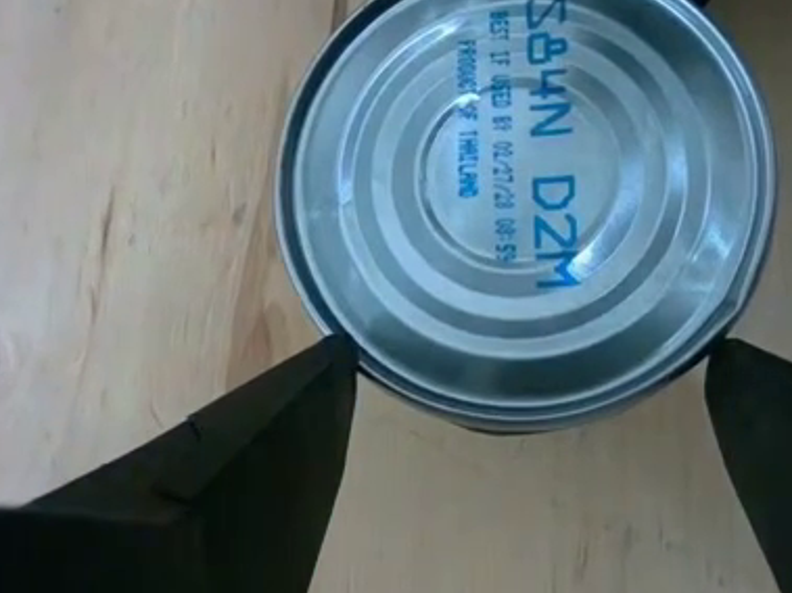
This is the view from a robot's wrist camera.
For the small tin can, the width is 2.7 in.
